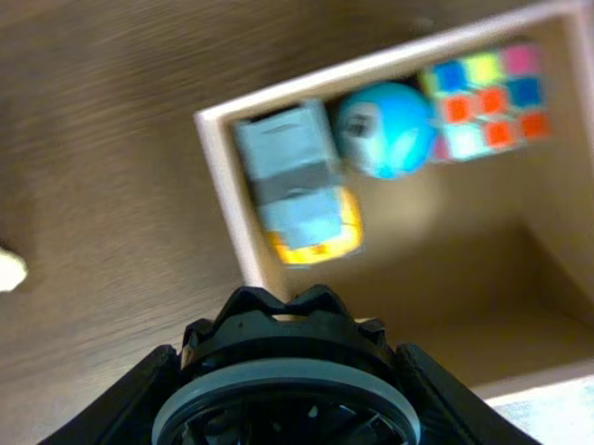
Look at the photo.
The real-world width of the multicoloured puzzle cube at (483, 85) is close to 6.0 centimetres.
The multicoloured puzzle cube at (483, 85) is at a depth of 23.0 centimetres.
